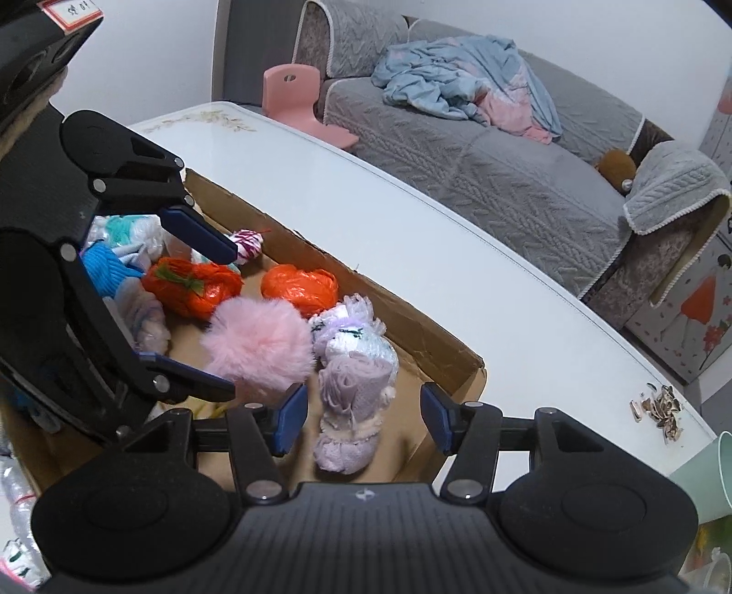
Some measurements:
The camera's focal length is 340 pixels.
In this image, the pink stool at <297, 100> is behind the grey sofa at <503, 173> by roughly 13 centimeters.
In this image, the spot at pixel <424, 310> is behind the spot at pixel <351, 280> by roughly 5 centimeters.
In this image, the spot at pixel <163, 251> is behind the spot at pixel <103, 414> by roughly 13 centimeters.
